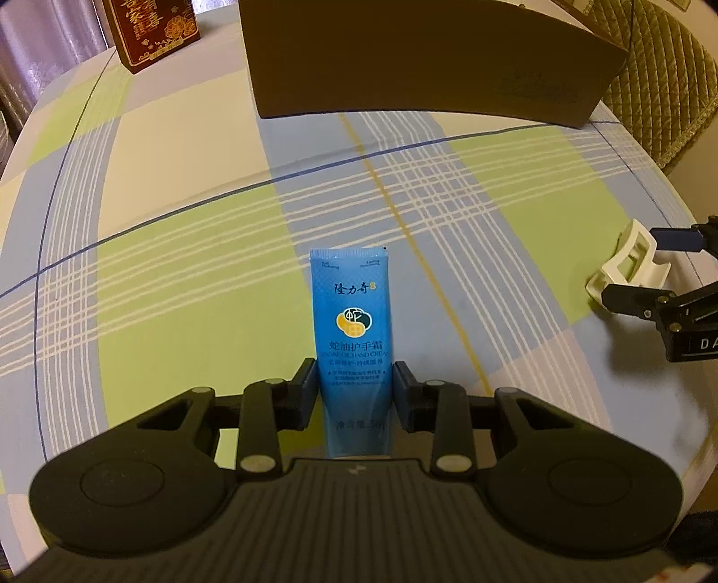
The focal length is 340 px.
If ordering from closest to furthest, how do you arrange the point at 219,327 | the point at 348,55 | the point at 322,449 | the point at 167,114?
the point at 322,449, the point at 219,327, the point at 348,55, the point at 167,114

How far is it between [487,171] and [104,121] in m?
0.39

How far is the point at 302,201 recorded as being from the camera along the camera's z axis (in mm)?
220

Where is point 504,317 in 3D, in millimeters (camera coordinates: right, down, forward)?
(90, 19, 189)

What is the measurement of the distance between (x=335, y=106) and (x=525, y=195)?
172mm

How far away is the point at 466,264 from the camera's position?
20.5cm

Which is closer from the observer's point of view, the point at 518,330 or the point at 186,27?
the point at 518,330

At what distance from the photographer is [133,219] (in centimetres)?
20.6

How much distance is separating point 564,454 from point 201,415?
0.09 metres

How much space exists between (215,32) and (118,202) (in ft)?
1.03

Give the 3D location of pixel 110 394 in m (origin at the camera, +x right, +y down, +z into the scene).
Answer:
(-0.150, 0.065, 0.155)

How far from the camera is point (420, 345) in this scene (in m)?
0.18

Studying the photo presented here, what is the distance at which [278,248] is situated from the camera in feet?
0.67

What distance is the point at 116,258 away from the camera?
0.19 metres

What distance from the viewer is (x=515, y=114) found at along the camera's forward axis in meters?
0.27

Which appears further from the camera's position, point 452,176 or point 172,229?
point 452,176

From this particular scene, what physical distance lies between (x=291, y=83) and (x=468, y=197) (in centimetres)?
16.1

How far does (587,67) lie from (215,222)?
1.139 ft

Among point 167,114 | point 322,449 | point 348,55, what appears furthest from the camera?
point 167,114

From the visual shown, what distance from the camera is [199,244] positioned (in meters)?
0.20

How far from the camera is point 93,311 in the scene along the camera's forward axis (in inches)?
6.92

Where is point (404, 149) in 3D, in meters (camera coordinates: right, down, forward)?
(0.037, -0.108, 0.245)

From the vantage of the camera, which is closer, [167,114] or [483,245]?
[483,245]
